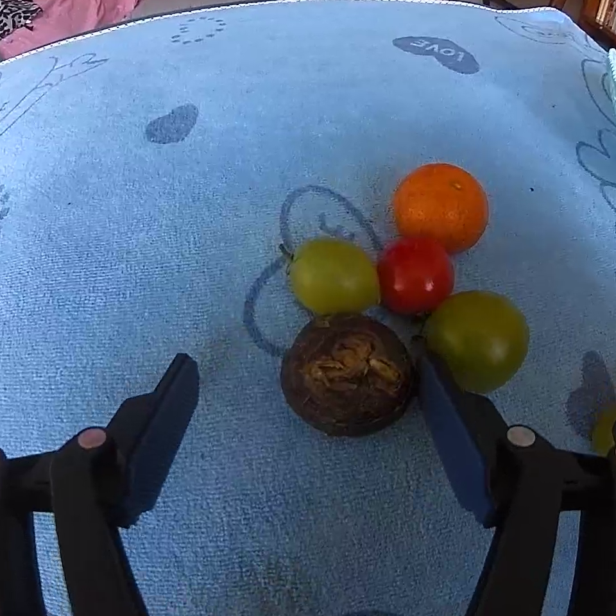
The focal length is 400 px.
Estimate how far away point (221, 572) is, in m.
0.09
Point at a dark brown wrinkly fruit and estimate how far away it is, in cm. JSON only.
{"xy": [348, 371], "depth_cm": 10.6}
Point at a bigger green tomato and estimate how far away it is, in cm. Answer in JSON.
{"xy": [479, 334], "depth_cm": 10.7}
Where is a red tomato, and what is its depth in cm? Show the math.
Location: (415, 267)
Endpoints: (415, 237), (415, 314)
Apparent span = 314 - 237 = 77 px
True span ≈ 2.7 cm
Depth = focal length * true span / apparent span = 400 * 2.7 / 77 = 14.0 cm
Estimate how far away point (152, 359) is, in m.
0.13
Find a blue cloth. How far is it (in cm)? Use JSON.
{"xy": [87, 206], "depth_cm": 16.9}
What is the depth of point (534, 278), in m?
0.15
